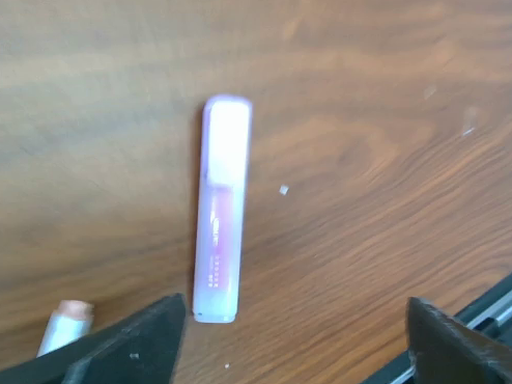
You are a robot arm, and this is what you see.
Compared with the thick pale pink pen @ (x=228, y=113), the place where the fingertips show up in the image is lower.
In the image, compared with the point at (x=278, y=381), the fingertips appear higher.
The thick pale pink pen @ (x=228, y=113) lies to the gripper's left.
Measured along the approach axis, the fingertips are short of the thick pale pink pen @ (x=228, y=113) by 10.5 centimeters.
